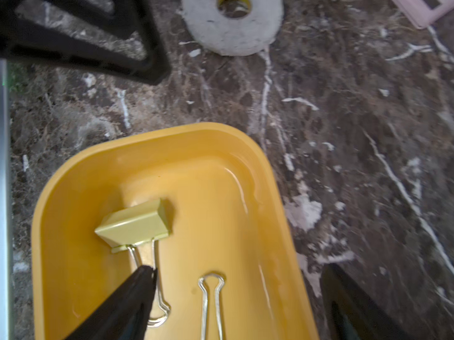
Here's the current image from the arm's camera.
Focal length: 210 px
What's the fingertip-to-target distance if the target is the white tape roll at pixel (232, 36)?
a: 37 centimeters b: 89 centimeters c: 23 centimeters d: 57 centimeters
c
